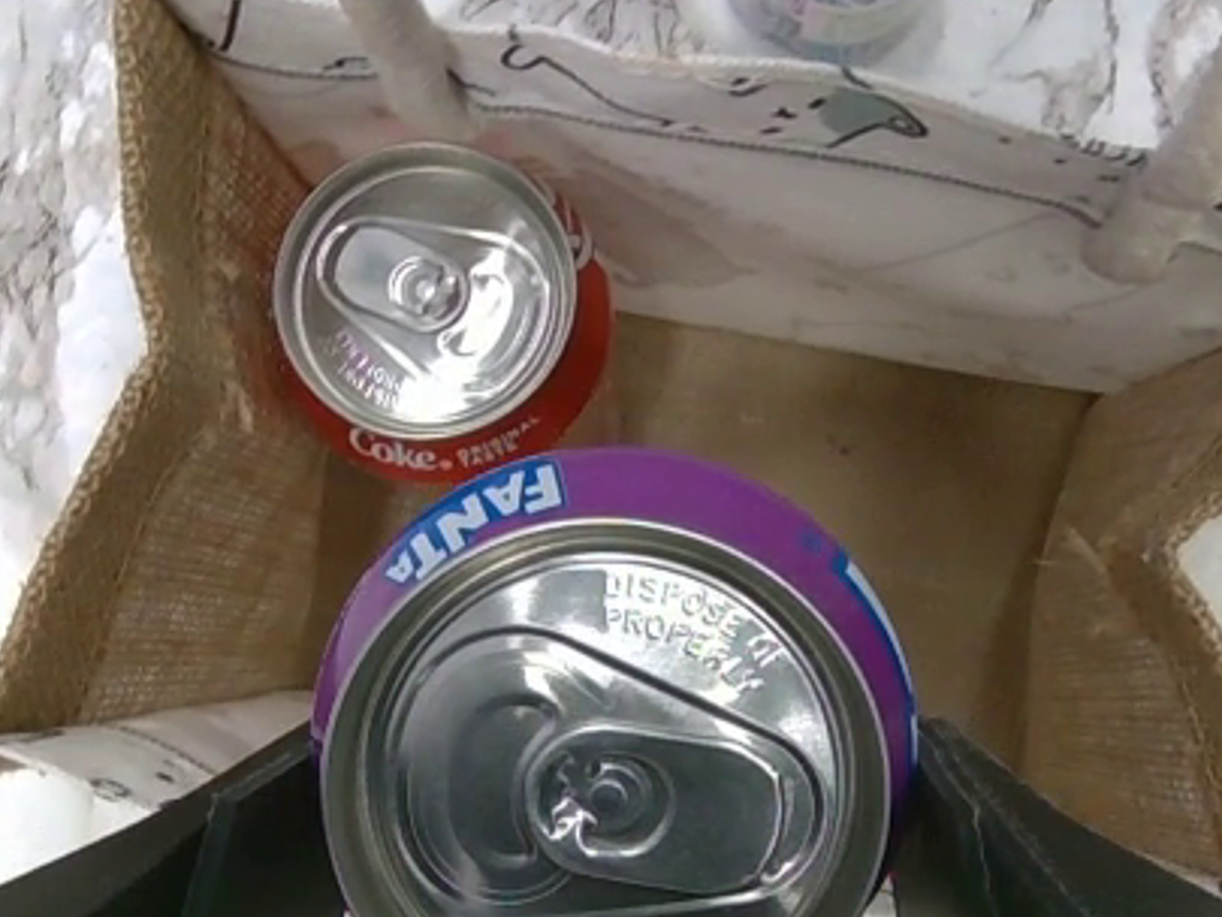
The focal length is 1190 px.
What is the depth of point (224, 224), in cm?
19.2
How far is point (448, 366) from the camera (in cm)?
21.0
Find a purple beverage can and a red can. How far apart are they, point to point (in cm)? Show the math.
Purple beverage can: at (620, 719), depth ~ 11.3 cm
Red can: at (445, 312), depth ~ 21.0 cm
Gap across the image ~ 7.2 cm
Depth gap = 21.0 - 11.3 = 9.7 cm
Distance = sqrt(gap across the image**2 + depth gap**2) = sqrt(7.2**2 + 9.7**2) = 12.1 cm
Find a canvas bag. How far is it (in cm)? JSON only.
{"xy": [1015, 508], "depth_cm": 32.0}
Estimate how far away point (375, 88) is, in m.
0.193
